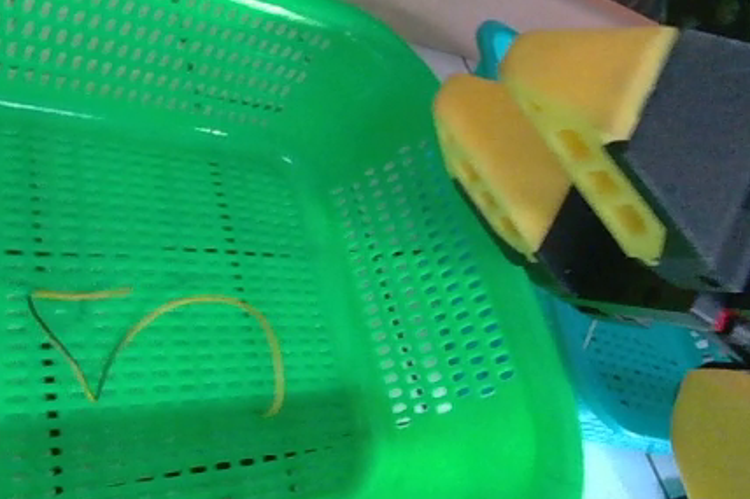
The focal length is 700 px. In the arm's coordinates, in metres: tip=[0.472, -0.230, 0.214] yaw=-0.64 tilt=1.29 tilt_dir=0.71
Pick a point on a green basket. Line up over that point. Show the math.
Green basket: at (25, 93)
Going straight down, the gripper lands: below the image
Offset right in the image ≈ -0.038 m
Offset up in the image ≈ 0.197 m
Image right, in the arm's axes = (cos(yaw), sin(yaw)) = (cos(-0.64), sin(-0.64)) = (0.802, -0.597)
Image up, in the arm's axes = (-sin(yaw), cos(yaw)) = (0.597, 0.802)
Move = offset right · image right + offset up · image up = -0.038 · (0.802, -0.597) + 0.197 · (0.597, 0.802) = (0.087, 0.181) m
Target = tip + move = (0.472, -0.230) + (0.087, 0.181) = (0.559, -0.049) m
Length of the move = √(0.087² + 0.181²) = 0.201 m
Lined up already (within 0.02 m)? 0.201 ≥ 0.02, so no
